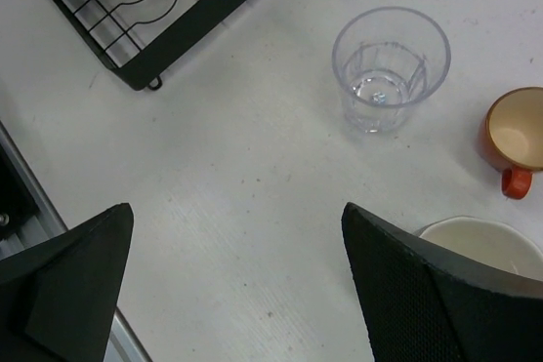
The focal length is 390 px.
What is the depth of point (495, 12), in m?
0.36
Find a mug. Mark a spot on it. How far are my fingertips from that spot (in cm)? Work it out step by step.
Where the fingertips would meet: pixel (234, 205), depth: about 14.9 cm
Mug: pixel (511, 129), depth: about 32.1 cm
Forward = object depth - fingertip depth = 32.1 - 14.9 = 17.2 cm
Right of the fingertips: about 23.2 cm
Down from the fingertips: about -4.3 cm
Straight-line distance = sqrt(forward^2 + right^2 + down^2) = sqrt(17.2^2 + 23.2^2 + (-4.3)^2) = 29.2 cm
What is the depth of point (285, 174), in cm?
36.6
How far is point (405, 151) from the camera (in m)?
0.35
